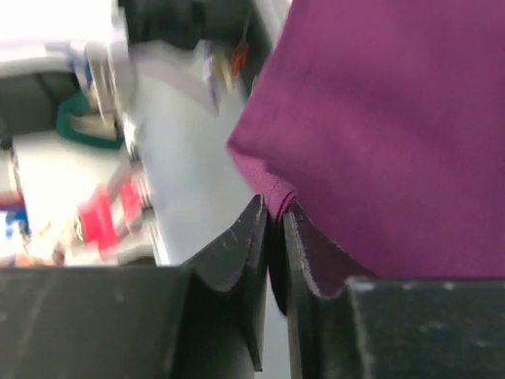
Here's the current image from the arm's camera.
Along the direction of approach, how far does the cloth near (437, 82) lie ahead of the tips? (Unit: inches) Number only.
3.3

What lateral correction lines the TCP up with the cloth near (437, 82)? (Unit: inches)
3.5 right

